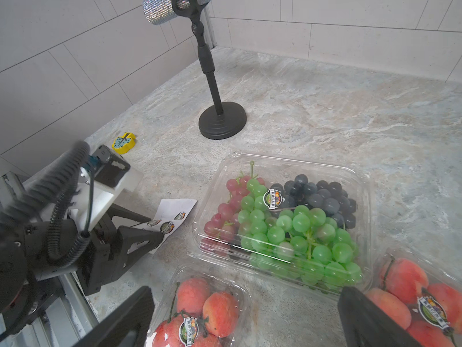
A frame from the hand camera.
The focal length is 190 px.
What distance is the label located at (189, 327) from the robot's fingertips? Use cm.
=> 16.0
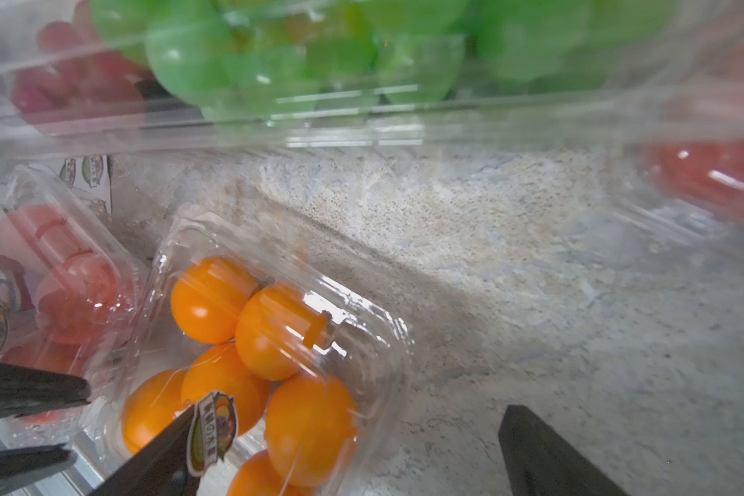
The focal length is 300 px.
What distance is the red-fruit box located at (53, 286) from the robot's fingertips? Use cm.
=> 14.1
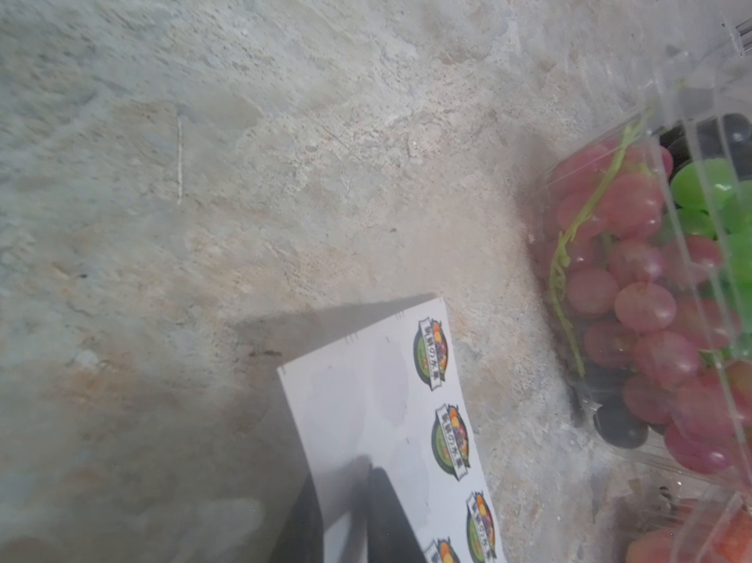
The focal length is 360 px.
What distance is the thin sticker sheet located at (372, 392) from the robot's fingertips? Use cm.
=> 2.2
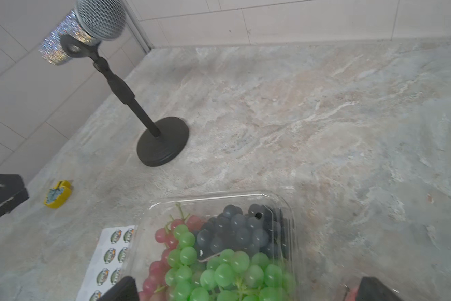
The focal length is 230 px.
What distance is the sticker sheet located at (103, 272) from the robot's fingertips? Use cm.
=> 36.8
